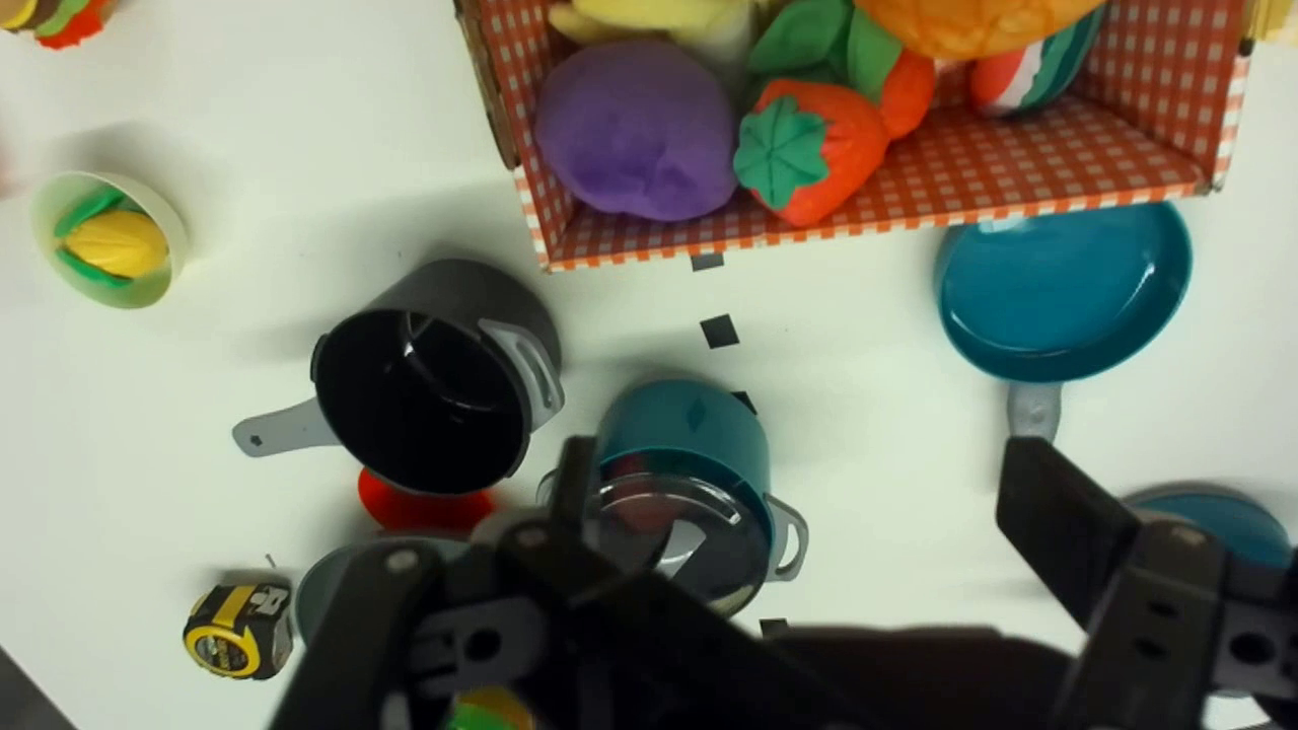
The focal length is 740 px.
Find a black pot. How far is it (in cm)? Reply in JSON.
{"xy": [434, 366], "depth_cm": 45.3}
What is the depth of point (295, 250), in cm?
43.9
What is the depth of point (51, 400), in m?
0.525
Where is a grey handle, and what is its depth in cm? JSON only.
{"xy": [290, 429], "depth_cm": 41.0}
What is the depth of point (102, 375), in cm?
50.7
